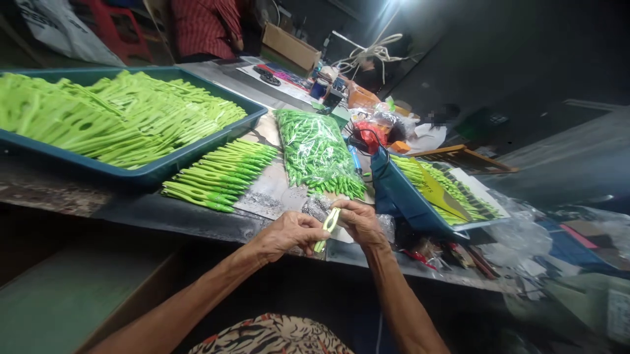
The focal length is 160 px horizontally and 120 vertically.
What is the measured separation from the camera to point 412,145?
155.3 centimetres

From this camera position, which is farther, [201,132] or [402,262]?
[402,262]

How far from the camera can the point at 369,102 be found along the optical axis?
5.257ft

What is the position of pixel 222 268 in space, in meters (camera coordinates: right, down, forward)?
(-0.092, 0.127, 0.162)

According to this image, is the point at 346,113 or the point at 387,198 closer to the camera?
the point at 387,198

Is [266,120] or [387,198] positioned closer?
[387,198]

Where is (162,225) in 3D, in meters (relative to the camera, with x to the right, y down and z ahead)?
(-0.218, 0.095, 0.229)

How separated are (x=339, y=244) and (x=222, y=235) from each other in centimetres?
23.5

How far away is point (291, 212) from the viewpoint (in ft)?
0.749

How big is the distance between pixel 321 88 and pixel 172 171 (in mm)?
1089

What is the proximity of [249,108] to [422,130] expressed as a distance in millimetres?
1562

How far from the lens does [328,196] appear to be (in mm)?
440

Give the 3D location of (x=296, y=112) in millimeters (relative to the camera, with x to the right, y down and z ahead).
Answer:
(-50, -294, 527)

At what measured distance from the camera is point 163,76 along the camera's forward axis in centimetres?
41.7

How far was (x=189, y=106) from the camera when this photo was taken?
35.2cm

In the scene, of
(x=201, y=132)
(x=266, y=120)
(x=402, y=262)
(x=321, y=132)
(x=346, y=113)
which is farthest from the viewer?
(x=346, y=113)

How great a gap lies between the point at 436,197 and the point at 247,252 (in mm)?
482

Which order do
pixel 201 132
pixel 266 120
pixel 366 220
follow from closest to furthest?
pixel 366 220 < pixel 201 132 < pixel 266 120

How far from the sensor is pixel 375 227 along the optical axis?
252 mm

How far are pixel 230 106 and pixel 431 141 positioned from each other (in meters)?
1.550

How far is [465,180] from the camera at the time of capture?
0.596 metres

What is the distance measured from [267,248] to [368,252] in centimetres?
18.6

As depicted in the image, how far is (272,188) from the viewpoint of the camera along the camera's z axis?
369 millimetres
